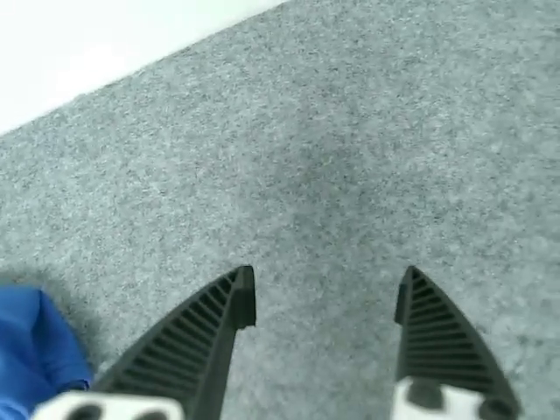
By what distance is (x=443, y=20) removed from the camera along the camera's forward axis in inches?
11.83

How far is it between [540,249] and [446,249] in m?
0.056

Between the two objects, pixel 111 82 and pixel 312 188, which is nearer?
pixel 312 188

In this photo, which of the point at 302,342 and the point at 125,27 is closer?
the point at 302,342

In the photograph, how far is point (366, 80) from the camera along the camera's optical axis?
0.293 metres

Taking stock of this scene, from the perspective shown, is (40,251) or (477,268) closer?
(477,268)

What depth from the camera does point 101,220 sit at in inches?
11.16

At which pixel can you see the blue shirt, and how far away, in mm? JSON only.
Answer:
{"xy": [26, 354], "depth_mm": 222}

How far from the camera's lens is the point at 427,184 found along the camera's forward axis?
10.50 inches

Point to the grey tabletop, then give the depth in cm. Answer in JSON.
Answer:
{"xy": [395, 132], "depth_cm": 27.9}

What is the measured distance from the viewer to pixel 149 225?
0.915ft

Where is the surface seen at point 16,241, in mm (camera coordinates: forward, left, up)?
(285, 189, -22)

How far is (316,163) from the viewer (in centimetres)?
27.9

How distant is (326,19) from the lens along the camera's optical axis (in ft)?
1.022

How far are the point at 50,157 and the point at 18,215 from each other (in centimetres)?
4.8

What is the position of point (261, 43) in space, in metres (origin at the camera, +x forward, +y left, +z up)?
(0.312, 0.014, 0.132)

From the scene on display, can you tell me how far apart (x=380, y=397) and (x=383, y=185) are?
13.3 centimetres

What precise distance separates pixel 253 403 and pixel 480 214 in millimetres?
187

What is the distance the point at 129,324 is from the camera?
26.2 cm
